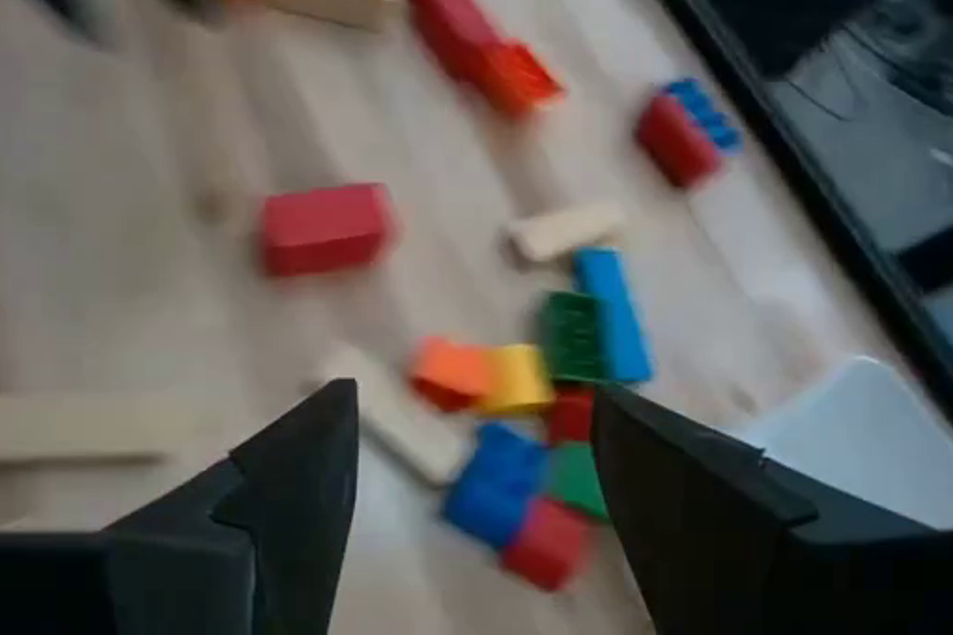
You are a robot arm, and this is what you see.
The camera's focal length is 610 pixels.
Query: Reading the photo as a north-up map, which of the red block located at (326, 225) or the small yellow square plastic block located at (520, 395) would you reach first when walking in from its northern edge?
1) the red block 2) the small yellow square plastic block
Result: 1)
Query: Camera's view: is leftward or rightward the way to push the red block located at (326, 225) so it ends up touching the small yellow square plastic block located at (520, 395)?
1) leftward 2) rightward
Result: 2)
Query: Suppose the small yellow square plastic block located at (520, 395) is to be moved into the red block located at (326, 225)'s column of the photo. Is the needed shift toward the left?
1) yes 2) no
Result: 1)
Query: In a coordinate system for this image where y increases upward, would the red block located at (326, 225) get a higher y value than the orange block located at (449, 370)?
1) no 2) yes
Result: 2)
